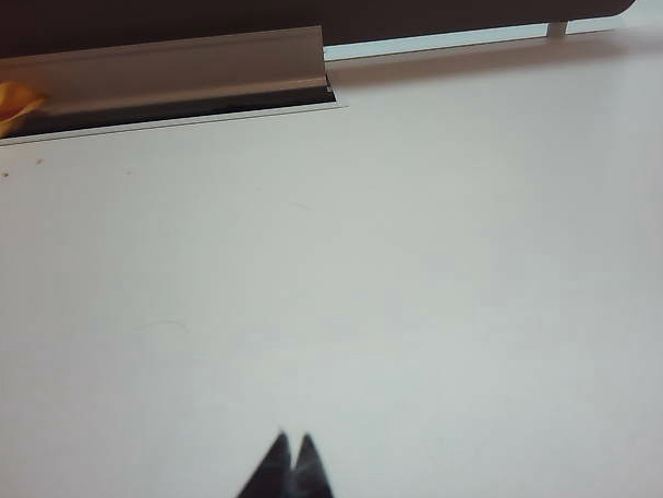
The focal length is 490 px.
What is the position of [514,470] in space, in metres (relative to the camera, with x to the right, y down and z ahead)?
(0.075, 0.091, 0.203)

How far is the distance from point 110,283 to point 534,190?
0.305 metres

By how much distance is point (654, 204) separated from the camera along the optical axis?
1.127 feet

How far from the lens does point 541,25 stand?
0.673 metres

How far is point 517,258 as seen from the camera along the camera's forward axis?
12.19 inches

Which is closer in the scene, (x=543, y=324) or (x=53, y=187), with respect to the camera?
(x=543, y=324)

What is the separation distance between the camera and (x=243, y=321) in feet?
0.929

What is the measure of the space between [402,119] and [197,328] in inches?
12.06

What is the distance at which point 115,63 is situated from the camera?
574mm

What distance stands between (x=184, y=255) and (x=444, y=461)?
214mm

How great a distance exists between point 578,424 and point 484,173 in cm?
22.6

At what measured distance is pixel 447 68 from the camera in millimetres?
597

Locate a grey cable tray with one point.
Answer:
(164, 66)

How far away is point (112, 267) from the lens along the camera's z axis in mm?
334

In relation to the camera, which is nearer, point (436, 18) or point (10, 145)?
point (10, 145)

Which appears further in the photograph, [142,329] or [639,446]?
[142,329]

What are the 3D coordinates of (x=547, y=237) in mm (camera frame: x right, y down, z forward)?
(142, -8, 324)

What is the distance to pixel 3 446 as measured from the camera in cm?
23.1
